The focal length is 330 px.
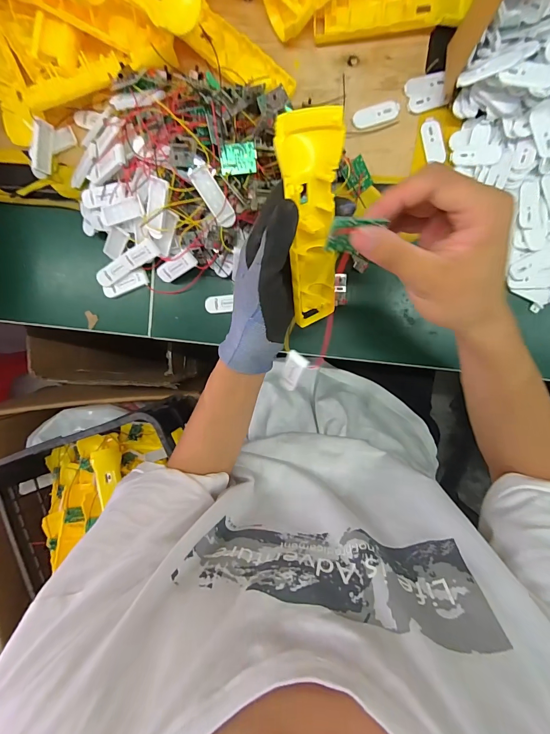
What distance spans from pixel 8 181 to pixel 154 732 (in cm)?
54.2

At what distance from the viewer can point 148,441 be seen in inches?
25.81

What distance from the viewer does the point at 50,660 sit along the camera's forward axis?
18.9cm

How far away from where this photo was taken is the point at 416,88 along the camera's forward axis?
347 mm

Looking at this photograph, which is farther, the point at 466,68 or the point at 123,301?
the point at 123,301

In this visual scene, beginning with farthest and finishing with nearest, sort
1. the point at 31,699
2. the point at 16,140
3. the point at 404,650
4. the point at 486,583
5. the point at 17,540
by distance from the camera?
the point at 17,540
the point at 16,140
the point at 486,583
the point at 404,650
the point at 31,699

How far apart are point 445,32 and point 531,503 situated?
1.552 feet

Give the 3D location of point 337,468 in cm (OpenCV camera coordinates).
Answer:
(8.0, 13.1, 42.1)

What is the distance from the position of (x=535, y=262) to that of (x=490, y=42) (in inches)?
8.19

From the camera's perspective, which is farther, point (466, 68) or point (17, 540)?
point (17, 540)

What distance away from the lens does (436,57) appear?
340 millimetres

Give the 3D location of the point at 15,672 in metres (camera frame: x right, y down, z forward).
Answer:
(-0.149, 0.175, 0.188)

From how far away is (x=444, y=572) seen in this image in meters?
0.267

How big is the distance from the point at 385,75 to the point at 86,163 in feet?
1.102

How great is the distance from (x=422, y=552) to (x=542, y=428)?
156mm

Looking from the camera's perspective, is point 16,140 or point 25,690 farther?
point 16,140

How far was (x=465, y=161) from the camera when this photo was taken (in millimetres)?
349

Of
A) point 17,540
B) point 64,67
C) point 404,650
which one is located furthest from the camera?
point 17,540

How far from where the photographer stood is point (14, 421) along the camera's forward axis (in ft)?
2.405

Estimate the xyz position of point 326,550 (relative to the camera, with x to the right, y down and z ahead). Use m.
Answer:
(0.047, 0.169, 0.301)

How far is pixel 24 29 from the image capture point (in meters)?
0.345

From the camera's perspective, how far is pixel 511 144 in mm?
339

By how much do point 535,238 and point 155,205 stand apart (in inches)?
16.04
